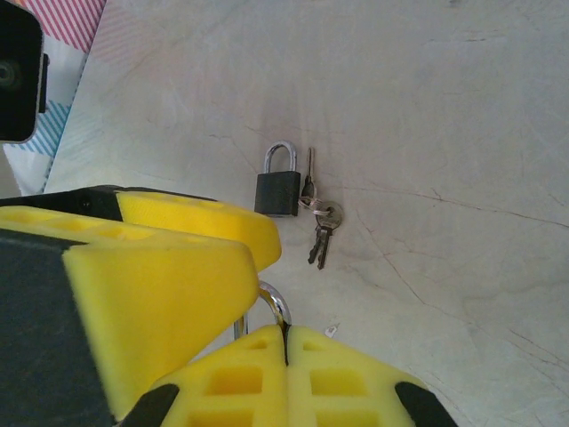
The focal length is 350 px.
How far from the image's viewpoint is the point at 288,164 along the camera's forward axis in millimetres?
234

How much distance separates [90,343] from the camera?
6.4cm

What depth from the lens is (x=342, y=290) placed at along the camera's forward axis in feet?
0.644

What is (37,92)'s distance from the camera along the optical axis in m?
0.124

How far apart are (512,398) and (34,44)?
22.4 cm

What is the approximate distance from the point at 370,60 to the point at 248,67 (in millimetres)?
107

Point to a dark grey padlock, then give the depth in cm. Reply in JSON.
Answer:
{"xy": [277, 187], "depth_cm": 22.2}

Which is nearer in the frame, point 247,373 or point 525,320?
point 247,373

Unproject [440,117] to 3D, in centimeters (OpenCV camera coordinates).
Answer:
(8.1, -4.9, 17.6)

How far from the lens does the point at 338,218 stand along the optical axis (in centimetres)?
20.3

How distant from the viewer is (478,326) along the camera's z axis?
15.3 centimetres

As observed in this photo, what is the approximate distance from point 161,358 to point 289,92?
210 mm

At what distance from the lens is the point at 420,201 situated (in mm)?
177

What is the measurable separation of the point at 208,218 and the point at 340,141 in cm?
11.6

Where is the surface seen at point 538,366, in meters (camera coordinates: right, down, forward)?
(0.103, 0.061, 0.138)

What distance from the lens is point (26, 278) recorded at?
6.3 centimetres

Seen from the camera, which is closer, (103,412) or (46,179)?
(103,412)

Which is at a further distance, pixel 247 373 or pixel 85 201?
pixel 85 201
